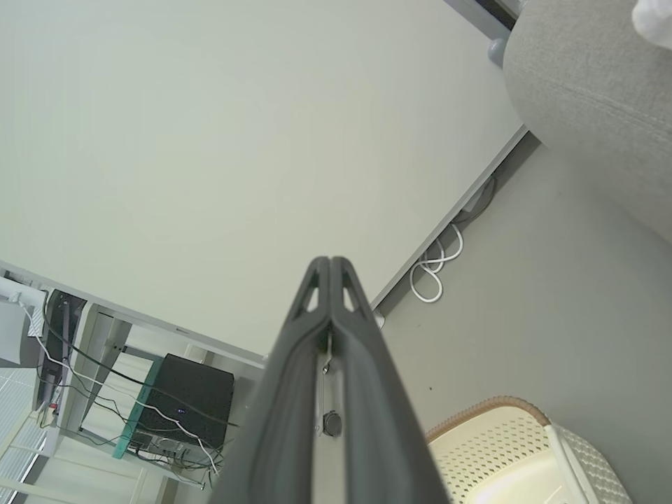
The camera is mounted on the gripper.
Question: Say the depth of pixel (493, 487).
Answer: 51.1 centimeters

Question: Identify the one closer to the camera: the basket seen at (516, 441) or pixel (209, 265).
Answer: the basket seen at (516, 441)

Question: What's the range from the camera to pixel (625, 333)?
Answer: 45.7 centimeters

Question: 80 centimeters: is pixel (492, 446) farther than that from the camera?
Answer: no

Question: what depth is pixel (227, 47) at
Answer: 58.8 centimeters

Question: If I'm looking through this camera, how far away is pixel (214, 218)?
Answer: 76.8 centimeters

